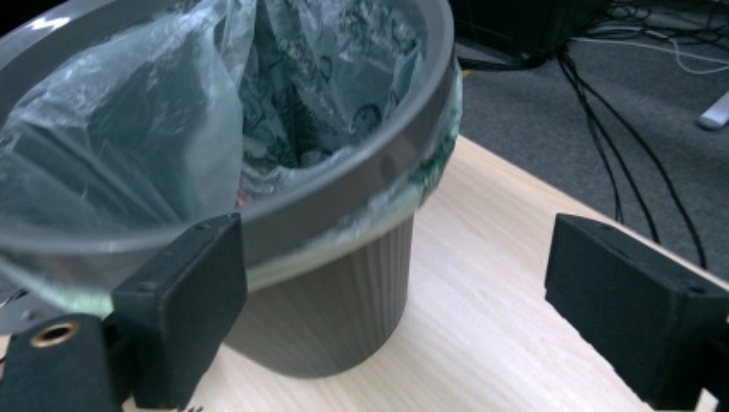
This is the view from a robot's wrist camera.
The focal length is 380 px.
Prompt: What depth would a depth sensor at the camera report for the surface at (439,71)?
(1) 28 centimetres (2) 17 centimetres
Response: (2)

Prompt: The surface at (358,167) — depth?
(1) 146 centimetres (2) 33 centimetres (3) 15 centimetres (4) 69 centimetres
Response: (3)

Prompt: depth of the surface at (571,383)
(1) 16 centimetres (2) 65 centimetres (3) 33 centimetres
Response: (3)

